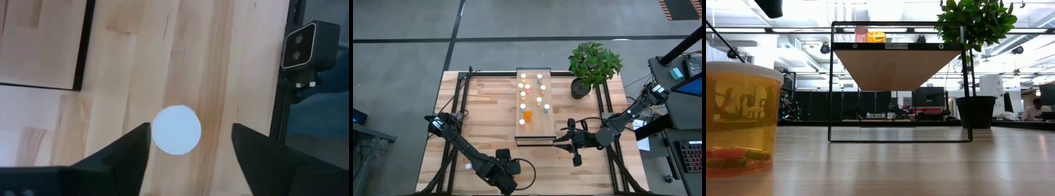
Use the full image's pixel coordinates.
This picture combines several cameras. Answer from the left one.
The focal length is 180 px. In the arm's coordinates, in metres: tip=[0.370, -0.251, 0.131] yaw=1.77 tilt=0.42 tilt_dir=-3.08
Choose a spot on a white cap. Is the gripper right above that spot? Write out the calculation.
White cap: at (176, 130)
Where the gripper would land: (183, 124)
Error right in the picture ~ -0.006 m
Error up in the picture ~ -0.005 m
Picture right, in the arm's axes = (cos(yaw), sin(yaw)) = (cos(1.77), sin(1.77)) = (-0.198, 0.980)
Picture up, in the arm's axes = (-sin(yaw), cos(yaw)) = (-0.980, -0.198)
Move = error right * picture right + error up * picture up = -0.006 * (-0.198, 0.980) + (-0.005) * (-0.980, -0.198) = (0.006, -0.005) m
New position = tip + move = (0.370, -0.251) + (0.006, -0.005) = (0.376, -0.256) m
Distance to move = sqrt(0.006**2 + (-0.005)**2) = 0.008 m
Lined up (within 0.02 m)? 0.008 < 0.02, so yes
